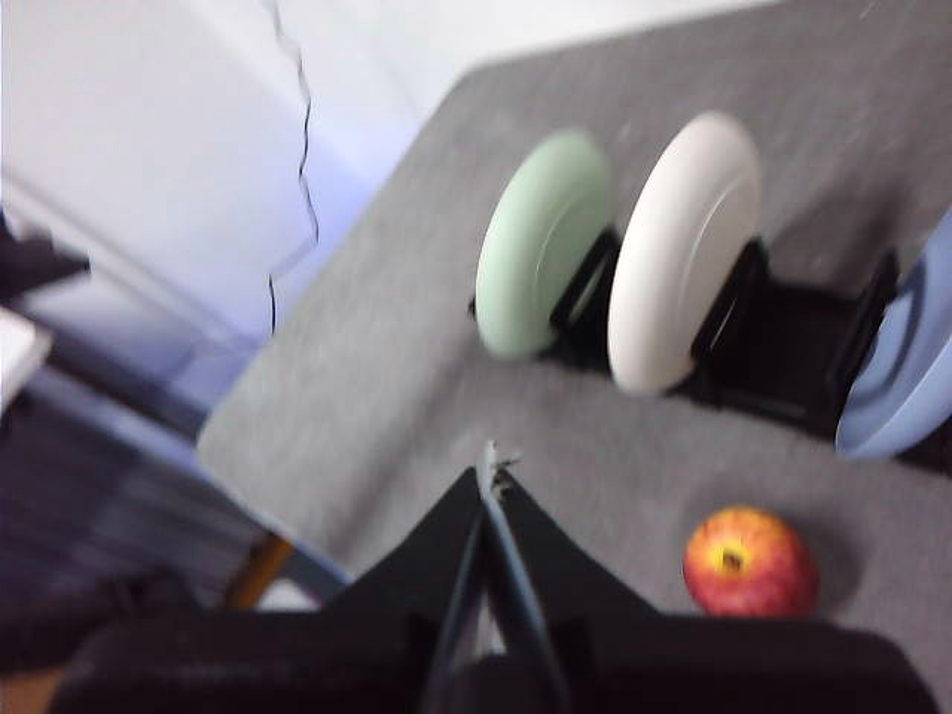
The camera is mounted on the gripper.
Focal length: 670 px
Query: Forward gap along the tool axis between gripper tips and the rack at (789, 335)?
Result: 36.7 centimeters
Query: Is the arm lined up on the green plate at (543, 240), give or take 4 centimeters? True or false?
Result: false
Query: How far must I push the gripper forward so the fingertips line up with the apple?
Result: 19.7 centimeters
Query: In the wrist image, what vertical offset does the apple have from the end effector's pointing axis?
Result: down: 17.5 centimeters
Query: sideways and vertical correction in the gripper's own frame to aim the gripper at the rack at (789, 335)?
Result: right: 23.0 centimeters, down: 9.9 centimeters
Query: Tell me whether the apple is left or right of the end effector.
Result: right
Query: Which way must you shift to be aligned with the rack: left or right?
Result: right
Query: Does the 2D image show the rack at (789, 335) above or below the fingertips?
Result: above
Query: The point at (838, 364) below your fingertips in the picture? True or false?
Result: false
